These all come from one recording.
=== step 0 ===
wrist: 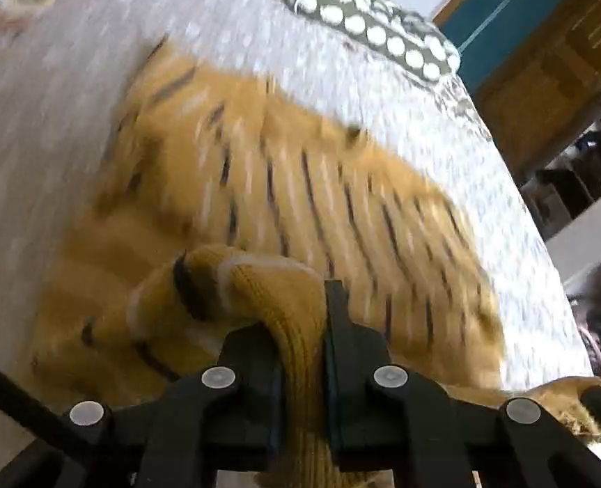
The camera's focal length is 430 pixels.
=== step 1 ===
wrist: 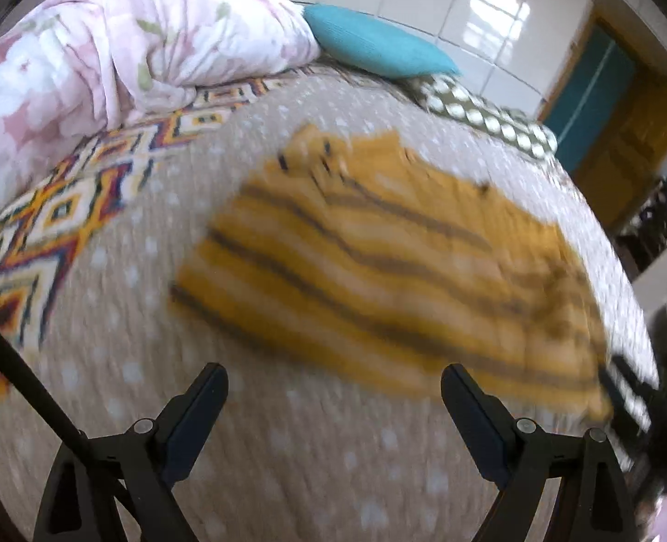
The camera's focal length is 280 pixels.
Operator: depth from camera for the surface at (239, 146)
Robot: 291 mm
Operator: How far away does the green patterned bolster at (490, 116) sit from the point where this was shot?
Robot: 561 mm
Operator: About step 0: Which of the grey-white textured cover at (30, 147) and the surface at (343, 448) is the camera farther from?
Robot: the grey-white textured cover at (30, 147)
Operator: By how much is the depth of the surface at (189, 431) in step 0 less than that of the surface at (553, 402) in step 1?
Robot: 88 mm
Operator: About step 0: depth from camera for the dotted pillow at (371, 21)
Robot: 747 mm
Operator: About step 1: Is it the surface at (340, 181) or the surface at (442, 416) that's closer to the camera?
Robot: the surface at (442, 416)
